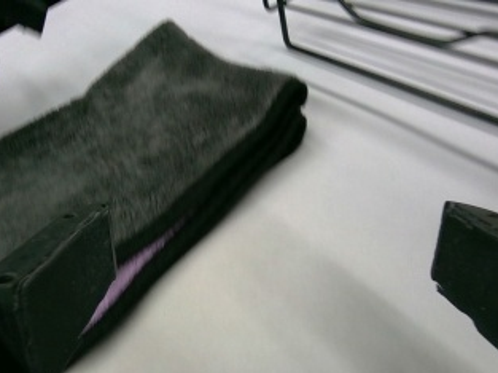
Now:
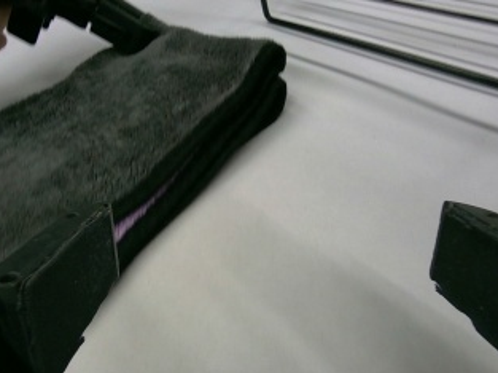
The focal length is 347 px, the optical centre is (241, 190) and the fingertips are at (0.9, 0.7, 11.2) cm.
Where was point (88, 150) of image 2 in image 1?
[107, 177]
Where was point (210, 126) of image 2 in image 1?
[230, 161]
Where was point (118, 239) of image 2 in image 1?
[136, 269]
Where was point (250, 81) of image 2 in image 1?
[271, 117]
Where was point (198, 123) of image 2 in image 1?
[218, 157]
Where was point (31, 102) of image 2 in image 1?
[50, 122]
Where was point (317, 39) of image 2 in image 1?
[337, 69]
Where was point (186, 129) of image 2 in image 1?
[207, 163]
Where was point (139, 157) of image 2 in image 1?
[158, 188]
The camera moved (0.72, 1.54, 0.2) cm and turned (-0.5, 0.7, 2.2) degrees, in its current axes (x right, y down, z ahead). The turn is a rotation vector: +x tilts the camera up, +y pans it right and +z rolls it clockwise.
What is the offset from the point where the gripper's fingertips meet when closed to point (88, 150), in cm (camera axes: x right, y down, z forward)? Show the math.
Match in image 1: (107, 177)
Lens distortion: small
Corrected for the turn = (107, 177) rotated by (0.5, -0.7, -2.2) degrees = (102, 179)
Parallax in y = 179 - 150 = 29 px
Pixels from centre = 179 - 190 = -11 px
Depth = (focal length * move down - pixels from centre * move ahead) / parallax = (347 * 1.54 - (-11) * 0.2) / 29 = (534.38 - (-2.2)) / 29 = 536.58 / 29 = 18.5 cm
Right of the camera = (x - centre x) * depth / focal length = (88 - 241) * 18.5 / 347 = -8.2 cm
Down from the camera = (y - centre y) * depth / focal length = (150 - 190) * 18.5 / 347 = -2.1 cm
From the fingertips = (right, down, depth) - fingertips = (-8.2, -2.1, 18.5) - (0.9, 0.7, 11.2) = (-9.1, -2.8, 7.3) cm
Is that point where the fingertips would close? no
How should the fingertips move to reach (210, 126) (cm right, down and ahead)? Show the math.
Match in image 1: (230, 161)
Lens distortion: small
Corrected for the turn = (230, 161) rotated by (0.5, -0.7, -2.2) degrees = (225, 158)
Parallax in y = 158 - 126 = 32 px
Pixels from centre = 158 - 190 = -32 px
Depth = (focal length * move down - pixels from centre * move ahead) / parallax = (347 * 1.54 - (-32) * 0.2) / 32 = (534.38 - (-6.4)) / 32 = 540.78 / 32 = 16.9 cm
Right of the camera = (x - centre x) * depth / focal length = (210 - 241) * 16.9 / 347 = -1.5 cm
Down from the camera = (y - centre y) * depth / focal length = (126 - 190) * 16.9 / 347 = -3.1 cm
From the fingertips = (right, down, depth) - fingertips = (-1.5, -3.1, 16.9) - (0.9, 0.7, 11.2) = (-2.4, -3.8, 5.7) cm
Is that point where the fingertips would close? no
